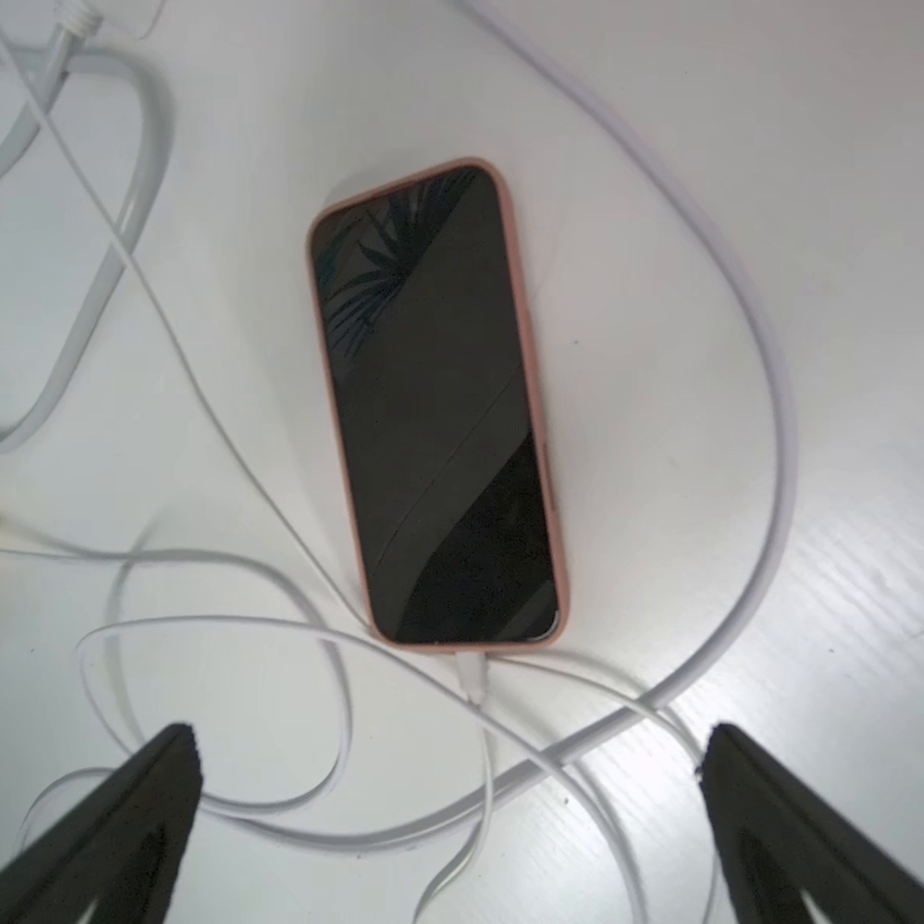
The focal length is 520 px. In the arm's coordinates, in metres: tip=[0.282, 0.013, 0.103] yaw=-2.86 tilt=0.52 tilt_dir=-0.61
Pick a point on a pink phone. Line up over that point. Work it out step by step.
Pink phone: pixel (416, 261)
Where the gripper would land: (537, 601)
Offset right in the image ≈ -0.044 m
Offset up in the image ≈ 0.107 m
Image right, in the arm's axes = (cos(yaw), sin(yaw)) = (cos(-2.86), sin(-2.86)) = (-0.961, -0.278)
Image up, in the arm's axes = (-sin(yaw), cos(yaw)) = (0.278, -0.961)
Move = offset right × image right + offset up × image up = -0.044 × (-0.961, -0.278) + 0.107 × (0.278, -0.961) = (0.072, -0.091) m
Target = tip + move = (0.282, 0.013) + (0.072, -0.091) = (0.354, -0.078) m
Length of the move = √(0.072² + (-0.091)²) = 0.116 m
Already lined up (within 0.02 m)? 0.116 ≥ 0.02, so no
